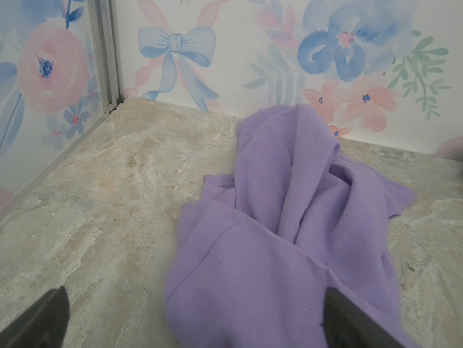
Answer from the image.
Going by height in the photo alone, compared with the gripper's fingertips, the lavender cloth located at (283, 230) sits higher.
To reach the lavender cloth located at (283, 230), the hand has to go right.
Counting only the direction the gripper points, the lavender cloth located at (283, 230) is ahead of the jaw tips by 4 in.
